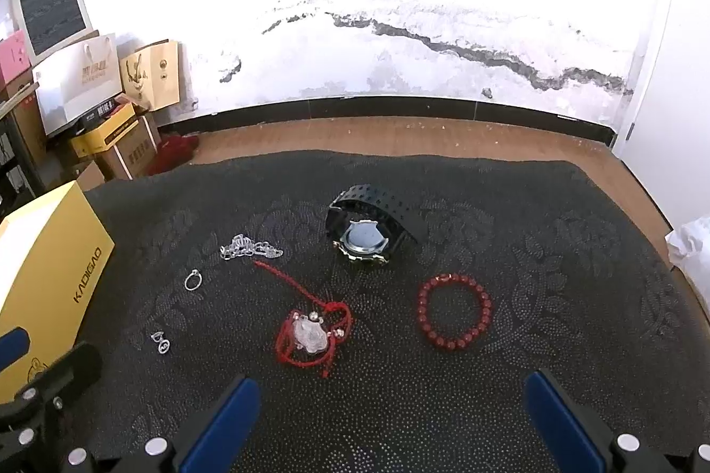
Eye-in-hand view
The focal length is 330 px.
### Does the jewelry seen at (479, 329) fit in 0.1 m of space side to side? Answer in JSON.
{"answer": true}

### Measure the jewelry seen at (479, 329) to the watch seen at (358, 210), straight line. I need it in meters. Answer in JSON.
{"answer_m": 0.129}

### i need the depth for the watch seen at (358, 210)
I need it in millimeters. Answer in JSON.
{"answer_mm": 246}

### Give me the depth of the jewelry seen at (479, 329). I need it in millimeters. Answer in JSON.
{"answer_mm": 240}

